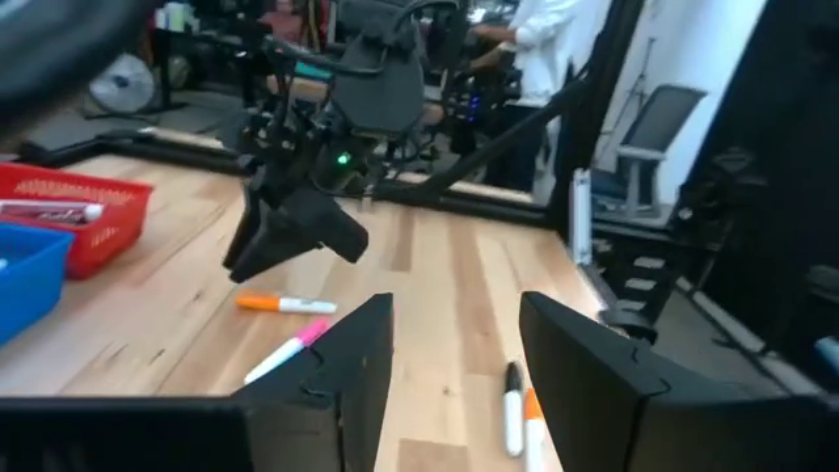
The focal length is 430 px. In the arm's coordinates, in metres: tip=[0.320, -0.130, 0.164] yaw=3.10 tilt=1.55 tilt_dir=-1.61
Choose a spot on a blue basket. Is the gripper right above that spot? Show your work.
Blue basket: pixel (33, 247)
Where the gripper would land: below the picture
Gap right in the picture: about -0.295 m
Gap up in the picture: about 0.200 m
Picture right, in the arm's axes = (cos(yaw), sin(yaw)) = (cos(3.10), sin(3.10)) = (-0.999, 0.042)
Picture up, in the arm's axes = (-sin(yaw), cos(yaw)) = (-0.042, -0.999)
Move = gap right * picture right + gap up * picture up = -0.295 * (-0.999, 0.042) + 0.200 * (-0.042, -0.999) = (0.286, -0.212) m
New position = tip + move = (0.320, -0.130) + (0.286, -0.212) = (0.606, -0.342) m
Length of the move = sqrt(0.286^2 + (-0.212)^2) = 0.356 m
Lined up (within 0.02 m)? 0.356 >= 0.02, so no
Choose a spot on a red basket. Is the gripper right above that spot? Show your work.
Red basket: pixel (106, 236)
Where the gripper would land: below the picture
Gap right in the picture: about -0.280 m
Gap up in the picture: about 0.258 m
Picture right, in the arm's axes = (cos(yaw), sin(yaw)) = (cos(3.10), sin(3.10)) = (-0.999, 0.042)
Picture up, in the arm's axes = (-sin(yaw), cos(yaw)) = (-0.042, -0.999)
Move = gap right * picture right + gap up * picture up = -0.280 * (-0.999, 0.042) + 0.258 * (-0.042, -0.999) = (0.269, -0.270) m
New position = tip + move = (0.320, -0.130) + (0.269, -0.270) = (0.589, -0.400) m
Length of the move = sqrt(0.269^2 + (-0.270)^2) = 0.381 m
Lined up (within 0.02 m)? 0.381 >= 0.02, so no
